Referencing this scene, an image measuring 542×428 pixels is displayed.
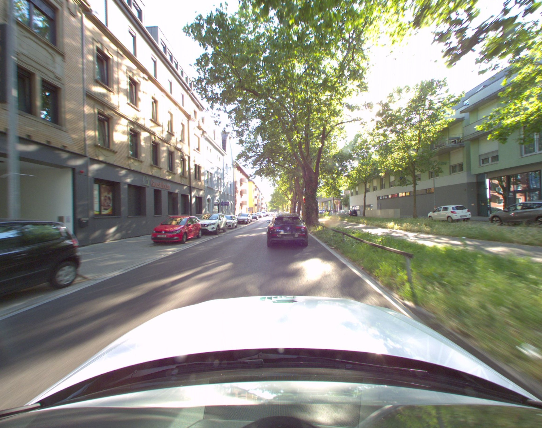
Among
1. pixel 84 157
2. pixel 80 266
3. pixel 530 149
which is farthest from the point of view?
pixel 530 149

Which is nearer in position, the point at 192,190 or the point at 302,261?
the point at 302,261

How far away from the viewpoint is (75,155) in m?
10.5

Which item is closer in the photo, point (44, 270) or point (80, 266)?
point (44, 270)

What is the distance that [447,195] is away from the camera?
27.9 metres

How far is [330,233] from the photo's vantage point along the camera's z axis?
12416 millimetres

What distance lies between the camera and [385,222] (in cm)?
1632

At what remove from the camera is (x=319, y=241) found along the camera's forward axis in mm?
11770

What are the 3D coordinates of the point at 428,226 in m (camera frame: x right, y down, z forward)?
(9.41, 0.75, 13.52)

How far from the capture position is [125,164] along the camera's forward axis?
1416 centimetres

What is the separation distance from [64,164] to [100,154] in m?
2.46

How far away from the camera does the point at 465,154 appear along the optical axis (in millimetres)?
24849

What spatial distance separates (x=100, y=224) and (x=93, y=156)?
3.45 m

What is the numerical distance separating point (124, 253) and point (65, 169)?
5073 millimetres

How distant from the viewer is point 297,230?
29.3 ft

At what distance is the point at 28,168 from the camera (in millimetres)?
10169

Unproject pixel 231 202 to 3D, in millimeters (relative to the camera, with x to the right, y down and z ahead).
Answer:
(-7538, -2134, 43593)

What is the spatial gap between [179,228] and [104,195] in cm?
493

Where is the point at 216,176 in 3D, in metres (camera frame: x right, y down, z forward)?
(-8.03, -5.52, 33.83)

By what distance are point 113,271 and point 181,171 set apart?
1780cm

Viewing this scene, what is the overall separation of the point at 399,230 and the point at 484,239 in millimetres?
4682

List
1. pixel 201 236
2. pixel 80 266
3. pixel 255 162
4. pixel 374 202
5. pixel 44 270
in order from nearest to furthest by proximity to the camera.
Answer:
pixel 44 270 → pixel 80 266 → pixel 201 236 → pixel 255 162 → pixel 374 202
